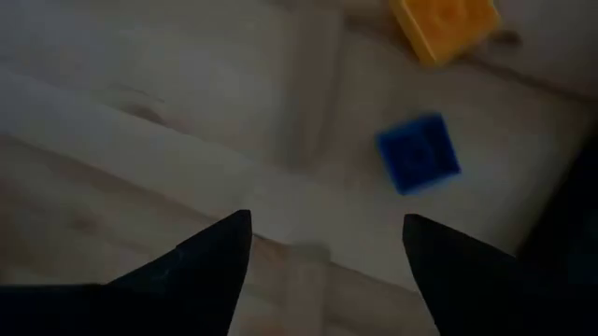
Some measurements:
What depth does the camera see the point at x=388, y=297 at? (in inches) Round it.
8 in

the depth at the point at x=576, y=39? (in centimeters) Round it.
15 cm

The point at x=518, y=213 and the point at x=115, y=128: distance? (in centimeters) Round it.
24 cm

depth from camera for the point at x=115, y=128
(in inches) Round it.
7 in

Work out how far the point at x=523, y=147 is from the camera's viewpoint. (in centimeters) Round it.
16 cm

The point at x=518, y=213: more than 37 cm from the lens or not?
no

